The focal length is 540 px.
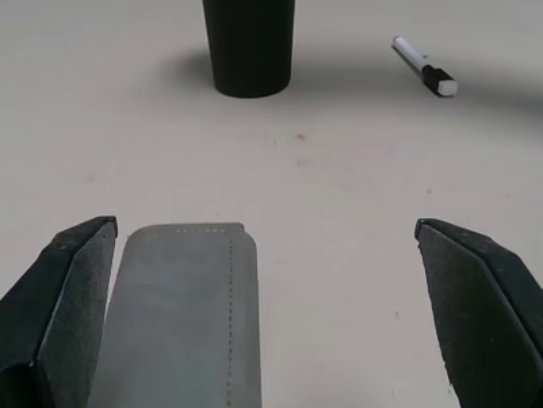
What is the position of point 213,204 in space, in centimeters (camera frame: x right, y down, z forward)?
(-3.2, 0.0, 28.7)

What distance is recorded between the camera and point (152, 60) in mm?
462

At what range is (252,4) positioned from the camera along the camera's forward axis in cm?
34.5

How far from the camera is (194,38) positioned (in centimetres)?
50.4

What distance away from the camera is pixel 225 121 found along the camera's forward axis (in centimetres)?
36.3

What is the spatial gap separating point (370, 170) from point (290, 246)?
8.0cm

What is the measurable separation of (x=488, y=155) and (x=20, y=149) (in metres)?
0.293

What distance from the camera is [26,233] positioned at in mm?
267

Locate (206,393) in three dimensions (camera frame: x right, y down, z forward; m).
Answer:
(-0.020, 0.058, 0.165)

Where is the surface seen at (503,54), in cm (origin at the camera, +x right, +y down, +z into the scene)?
(18.5, -12.0, 43.9)

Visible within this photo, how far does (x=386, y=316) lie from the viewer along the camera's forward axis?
0.222 m

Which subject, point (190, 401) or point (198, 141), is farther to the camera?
point (198, 141)

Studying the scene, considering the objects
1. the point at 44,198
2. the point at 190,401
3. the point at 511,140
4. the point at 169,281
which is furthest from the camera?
the point at 511,140

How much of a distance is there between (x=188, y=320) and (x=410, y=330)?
0.088 metres

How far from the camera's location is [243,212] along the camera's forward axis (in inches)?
11.04

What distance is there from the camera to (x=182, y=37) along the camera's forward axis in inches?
20.06

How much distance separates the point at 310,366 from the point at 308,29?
0.388 meters

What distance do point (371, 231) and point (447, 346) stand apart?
0.159 m

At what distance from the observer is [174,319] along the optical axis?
189mm

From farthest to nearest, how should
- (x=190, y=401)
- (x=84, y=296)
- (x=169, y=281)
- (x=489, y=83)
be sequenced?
(x=489, y=83), (x=169, y=281), (x=190, y=401), (x=84, y=296)

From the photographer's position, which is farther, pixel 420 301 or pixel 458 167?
pixel 458 167

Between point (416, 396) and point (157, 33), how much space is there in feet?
1.449

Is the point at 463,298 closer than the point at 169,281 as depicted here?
Yes
